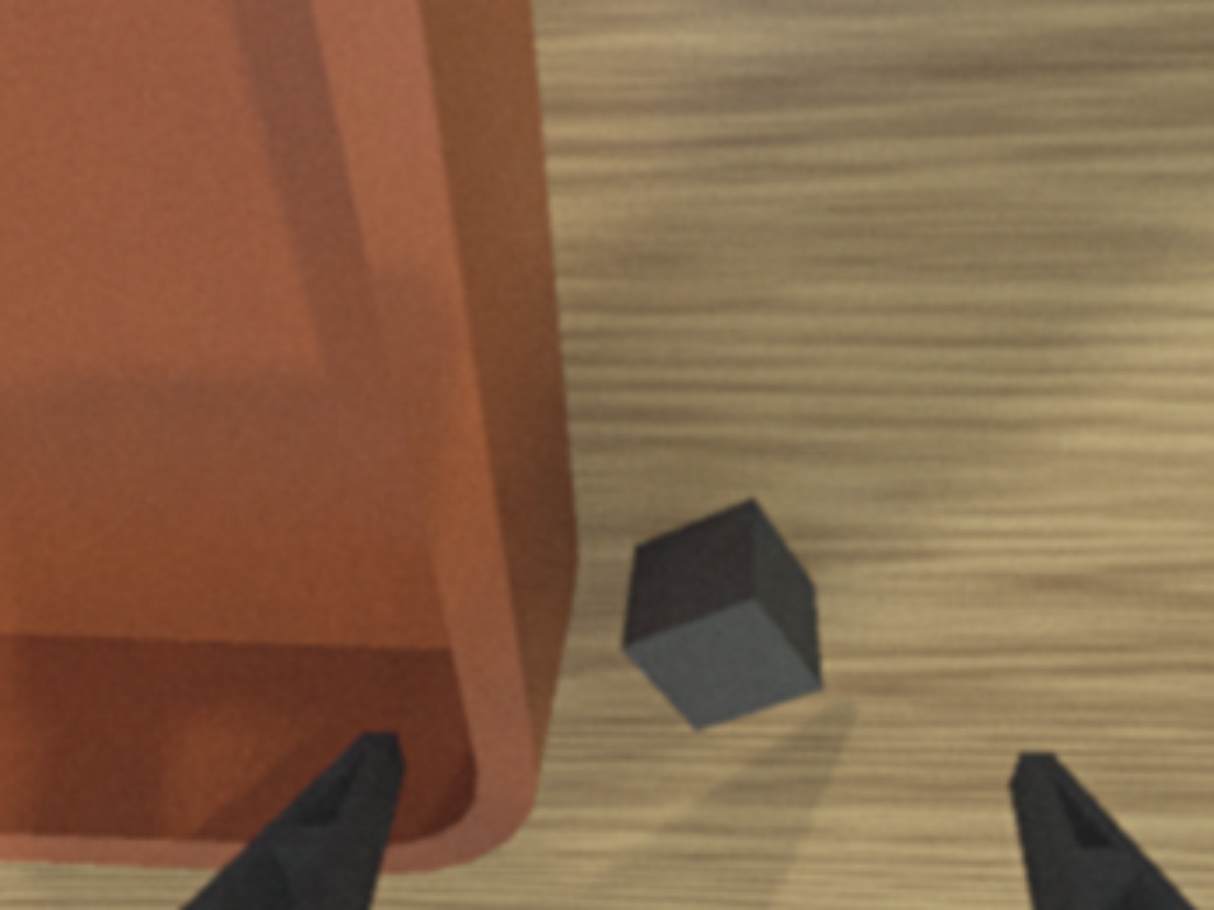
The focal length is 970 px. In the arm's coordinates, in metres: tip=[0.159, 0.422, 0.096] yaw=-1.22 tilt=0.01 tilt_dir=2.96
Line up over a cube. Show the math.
Cube: pixel (722, 617)
Going straight down, the gripper lands at: (710, 690)
Error right in the picture ≈ 0.001 m
Error up in the picture ≈ 0.012 m
Picture right, in the arm's axes = (cos(yaw), sin(yaw)) = (cos(-1.22), sin(-1.22)) = (0.344, -0.939)
Picture up, in the arm's axes = (-sin(yaw), cos(yaw)) = (0.939, 0.344)
Move = error right × picture right + error up × picture up = 0.001 × (0.344, -0.939) + 0.012 × (0.939, 0.344) = (0.012, 0.003) m
Target = tip + move = (0.159, 0.422) + (0.012, 0.003) = (0.171, 0.425) m
Length of the move = √(0.012² + 0.003²) = 0.012 m
Lined up before the move (within 0.02 m)? 0.012 < 0.02, so yes
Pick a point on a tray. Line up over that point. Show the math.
Tray: pixel (68, 250)
Going straight down, the gripper lands at: (710, 690)
Error right in the picture ≈ -0.065 m
Error up in the picture ≈ 0.047 m
Picture right, in the arm's axes = (cos(yaw), sin(yaw)) = (cos(-1.22), sin(-1.22)) = (0.344, -0.939)
Picture up, in the arm's axes = (-sin(yaw), cos(yaw)) = (0.939, 0.344)
Move = error right × picture right + error up × picture up = -0.065 × (0.344, -0.939) + 0.047 × (0.939, 0.344) = (0.022, 0.077) m
Target = tip + move = (0.159, 0.422) + (0.022, 0.077) = (0.181, 0.499) m
Length of the move = √(0.022² + 0.077²) = 0.080 m
Lined up before the move (within 0.02 m)? 0.080 ≥ 0.02, so no
